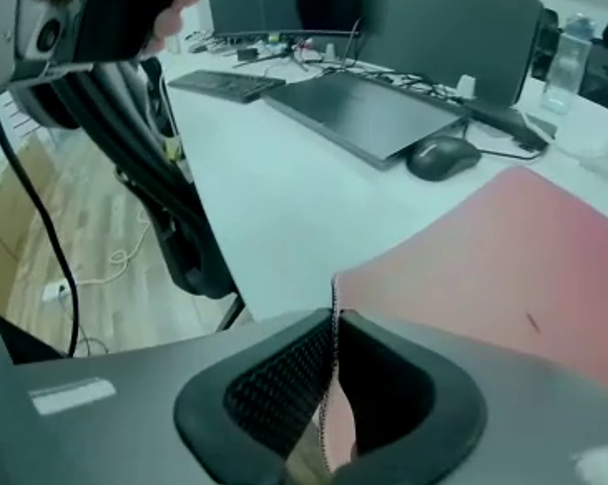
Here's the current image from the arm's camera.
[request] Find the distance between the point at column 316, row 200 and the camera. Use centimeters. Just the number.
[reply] 27.3
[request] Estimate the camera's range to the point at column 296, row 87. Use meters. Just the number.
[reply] 0.466
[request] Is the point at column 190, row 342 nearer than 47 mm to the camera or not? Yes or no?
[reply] No.
